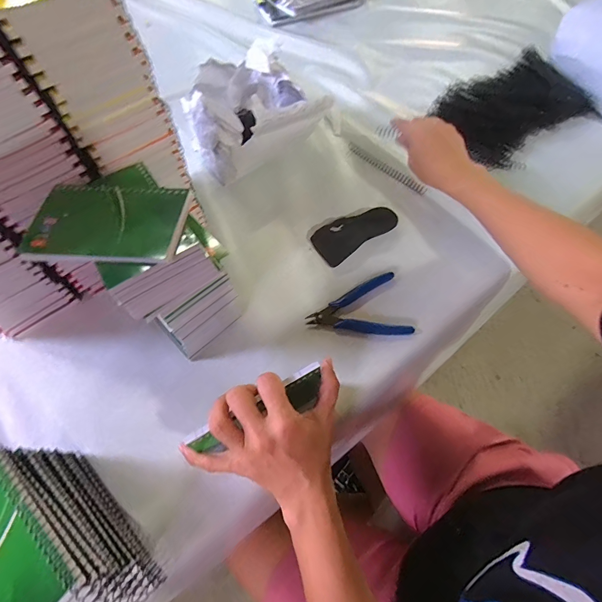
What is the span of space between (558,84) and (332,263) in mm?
479

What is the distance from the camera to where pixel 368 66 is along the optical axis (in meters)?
0.69

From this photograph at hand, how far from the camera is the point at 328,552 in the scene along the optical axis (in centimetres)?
28.6

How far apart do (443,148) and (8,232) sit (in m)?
0.48

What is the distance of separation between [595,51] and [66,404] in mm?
885

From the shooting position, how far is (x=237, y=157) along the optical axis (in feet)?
1.60

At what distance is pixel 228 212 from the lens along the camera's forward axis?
53.4 cm

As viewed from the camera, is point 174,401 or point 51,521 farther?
point 174,401

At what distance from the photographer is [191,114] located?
48.9 cm

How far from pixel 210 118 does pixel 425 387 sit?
1.05m

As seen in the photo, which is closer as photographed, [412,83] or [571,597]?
[571,597]

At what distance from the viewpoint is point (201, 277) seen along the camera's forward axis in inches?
12.40

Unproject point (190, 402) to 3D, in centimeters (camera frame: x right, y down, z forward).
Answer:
(-12.2, 11.2, 38.9)

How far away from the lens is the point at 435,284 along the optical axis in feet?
1.48

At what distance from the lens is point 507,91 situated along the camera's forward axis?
0.56 metres

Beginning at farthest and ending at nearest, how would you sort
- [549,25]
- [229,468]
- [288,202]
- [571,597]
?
[549,25] > [288,202] > [229,468] > [571,597]

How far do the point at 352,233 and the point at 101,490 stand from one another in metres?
0.41

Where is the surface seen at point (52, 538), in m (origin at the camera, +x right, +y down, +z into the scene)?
(-0.166, 0.159, 0.234)

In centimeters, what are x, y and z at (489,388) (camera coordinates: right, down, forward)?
(61.6, 28.6, 114.1)

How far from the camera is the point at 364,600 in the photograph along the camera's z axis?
278 millimetres

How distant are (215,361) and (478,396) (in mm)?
1028

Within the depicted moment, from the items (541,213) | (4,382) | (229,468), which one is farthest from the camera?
(4,382)

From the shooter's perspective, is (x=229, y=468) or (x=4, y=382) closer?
(x=229, y=468)
